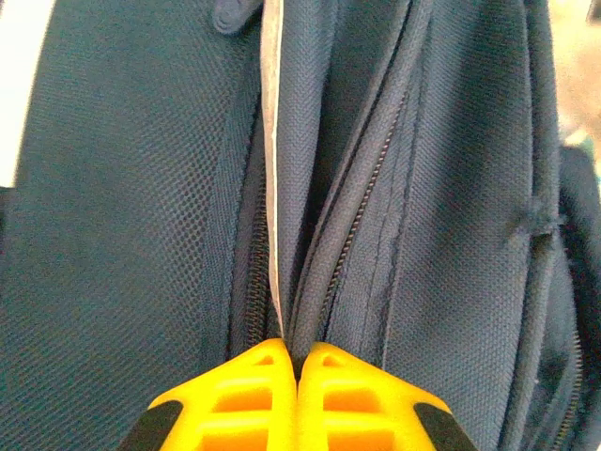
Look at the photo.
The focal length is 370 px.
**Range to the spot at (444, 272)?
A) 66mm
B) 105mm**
B

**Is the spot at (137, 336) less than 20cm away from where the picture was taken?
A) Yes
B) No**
A

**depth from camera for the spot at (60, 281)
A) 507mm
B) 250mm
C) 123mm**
C

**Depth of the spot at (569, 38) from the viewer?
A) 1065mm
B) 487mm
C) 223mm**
C

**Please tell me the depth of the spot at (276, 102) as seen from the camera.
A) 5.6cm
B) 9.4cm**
B

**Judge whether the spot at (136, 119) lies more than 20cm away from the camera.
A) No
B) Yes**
A

